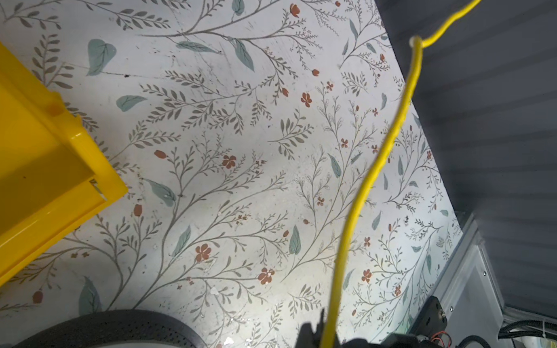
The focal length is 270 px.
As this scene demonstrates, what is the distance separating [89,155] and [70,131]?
0.018 metres

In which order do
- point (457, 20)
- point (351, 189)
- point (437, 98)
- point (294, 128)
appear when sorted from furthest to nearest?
1. point (437, 98)
2. point (457, 20)
3. point (351, 189)
4. point (294, 128)

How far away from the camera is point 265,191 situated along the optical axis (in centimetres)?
31.8

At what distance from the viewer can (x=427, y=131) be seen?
542 millimetres

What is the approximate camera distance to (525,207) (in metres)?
0.455

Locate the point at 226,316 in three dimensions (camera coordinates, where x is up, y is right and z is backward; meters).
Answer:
(-0.139, -0.051, -0.288)

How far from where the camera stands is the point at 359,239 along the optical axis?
0.381 meters

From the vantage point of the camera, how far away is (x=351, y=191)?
1.243 feet

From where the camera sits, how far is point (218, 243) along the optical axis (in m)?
0.290

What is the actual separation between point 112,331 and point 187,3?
0.289m

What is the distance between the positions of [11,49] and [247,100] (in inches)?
7.08

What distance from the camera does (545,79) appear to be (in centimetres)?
35.0

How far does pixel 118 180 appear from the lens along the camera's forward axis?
218 mm

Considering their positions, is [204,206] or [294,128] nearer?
[204,206]

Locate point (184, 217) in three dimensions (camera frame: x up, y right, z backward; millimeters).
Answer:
(-40, -88, -276)

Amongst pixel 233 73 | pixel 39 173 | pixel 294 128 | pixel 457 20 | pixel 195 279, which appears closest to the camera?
pixel 39 173

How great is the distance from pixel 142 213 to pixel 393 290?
0.364 meters

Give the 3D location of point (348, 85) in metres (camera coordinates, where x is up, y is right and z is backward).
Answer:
(0.119, 0.104, -0.389)

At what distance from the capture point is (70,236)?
9.34 inches

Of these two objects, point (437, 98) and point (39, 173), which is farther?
point (437, 98)

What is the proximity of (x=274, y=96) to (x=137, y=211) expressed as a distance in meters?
0.182

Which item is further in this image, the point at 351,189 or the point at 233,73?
the point at 351,189

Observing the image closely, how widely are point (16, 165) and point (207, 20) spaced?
0.648ft
